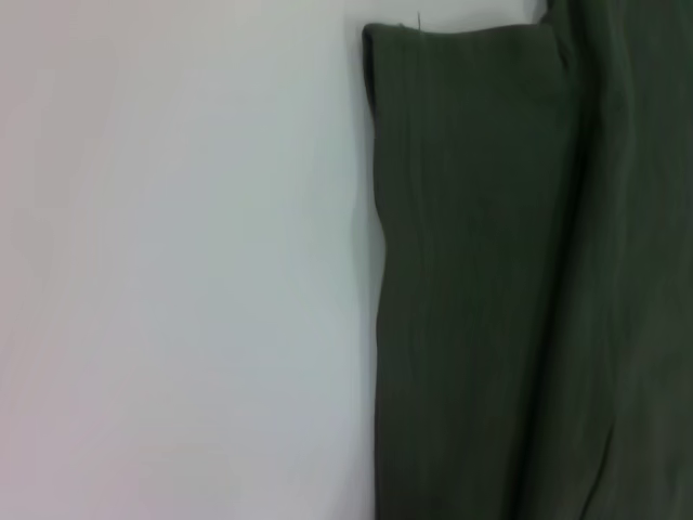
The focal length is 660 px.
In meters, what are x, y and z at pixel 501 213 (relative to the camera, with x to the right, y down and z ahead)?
(0.060, -0.019, 0.245)

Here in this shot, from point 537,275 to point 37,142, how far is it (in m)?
0.173

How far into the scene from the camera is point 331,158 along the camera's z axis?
0.701 ft

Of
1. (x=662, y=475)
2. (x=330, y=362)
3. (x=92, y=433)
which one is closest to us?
(x=92, y=433)

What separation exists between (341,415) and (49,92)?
0.122 metres

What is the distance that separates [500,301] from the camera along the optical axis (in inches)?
9.37

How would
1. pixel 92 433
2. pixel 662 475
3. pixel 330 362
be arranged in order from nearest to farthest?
pixel 92 433 → pixel 330 362 → pixel 662 475

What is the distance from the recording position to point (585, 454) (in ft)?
0.773

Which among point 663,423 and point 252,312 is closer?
point 252,312

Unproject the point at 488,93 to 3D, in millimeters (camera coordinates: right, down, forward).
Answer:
(57, -65, 250)

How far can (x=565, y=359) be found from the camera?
0.796ft

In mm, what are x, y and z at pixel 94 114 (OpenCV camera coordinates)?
(-66, -41, 180)

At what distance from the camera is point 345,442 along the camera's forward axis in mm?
200

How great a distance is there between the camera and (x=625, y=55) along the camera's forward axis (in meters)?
0.290

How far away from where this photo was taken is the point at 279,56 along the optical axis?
0.210 m

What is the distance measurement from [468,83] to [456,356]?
101 millimetres

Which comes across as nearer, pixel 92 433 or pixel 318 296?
pixel 92 433

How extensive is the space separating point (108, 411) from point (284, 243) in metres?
0.068

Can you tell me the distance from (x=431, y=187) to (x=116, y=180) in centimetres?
10.6

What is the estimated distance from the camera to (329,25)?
0.726 feet

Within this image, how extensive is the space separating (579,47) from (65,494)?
250 mm

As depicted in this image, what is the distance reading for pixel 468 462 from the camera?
221mm
